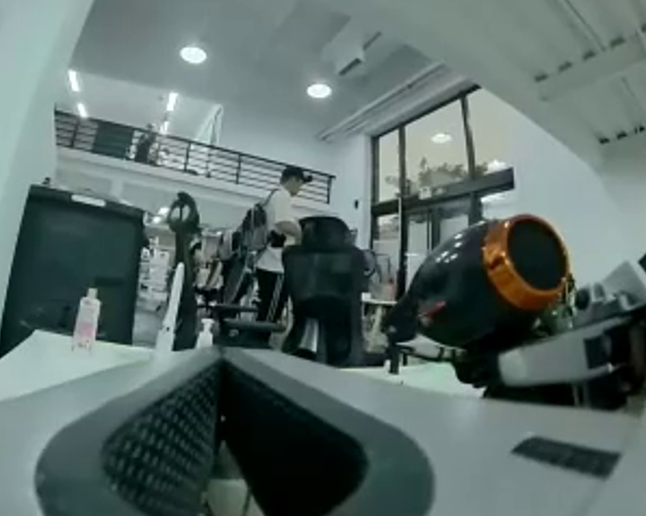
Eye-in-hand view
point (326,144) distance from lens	7.9 meters
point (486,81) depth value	2.3 meters
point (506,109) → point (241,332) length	5.7 meters
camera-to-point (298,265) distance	1.8 meters
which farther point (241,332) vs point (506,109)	Point (506,109)
